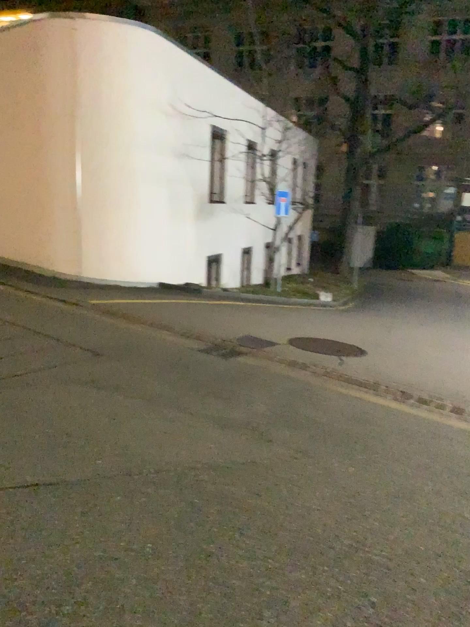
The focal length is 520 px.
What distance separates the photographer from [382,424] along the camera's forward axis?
4.20 metres

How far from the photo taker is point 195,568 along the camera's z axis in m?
2.37

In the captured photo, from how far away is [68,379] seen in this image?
458 cm

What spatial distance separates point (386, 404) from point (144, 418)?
216 centimetres

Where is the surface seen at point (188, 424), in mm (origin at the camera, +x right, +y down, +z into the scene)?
(-342, 879, 3912)

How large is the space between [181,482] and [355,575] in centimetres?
111

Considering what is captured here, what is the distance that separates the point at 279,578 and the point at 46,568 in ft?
3.39

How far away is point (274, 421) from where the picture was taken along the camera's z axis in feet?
13.4

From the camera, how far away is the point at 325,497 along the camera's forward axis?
3045 mm

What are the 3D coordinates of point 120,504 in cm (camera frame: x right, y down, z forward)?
(-61, 106, 279)

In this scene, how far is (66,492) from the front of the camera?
286 centimetres

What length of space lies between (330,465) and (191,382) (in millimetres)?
1761

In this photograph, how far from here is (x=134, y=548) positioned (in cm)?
246

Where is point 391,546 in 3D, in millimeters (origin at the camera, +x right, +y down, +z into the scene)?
(802, 1219, 2652)

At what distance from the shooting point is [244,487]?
3.08 meters

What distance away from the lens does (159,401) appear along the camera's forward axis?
4.29 metres

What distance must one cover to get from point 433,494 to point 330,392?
5.71ft

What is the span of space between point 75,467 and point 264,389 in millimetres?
2086
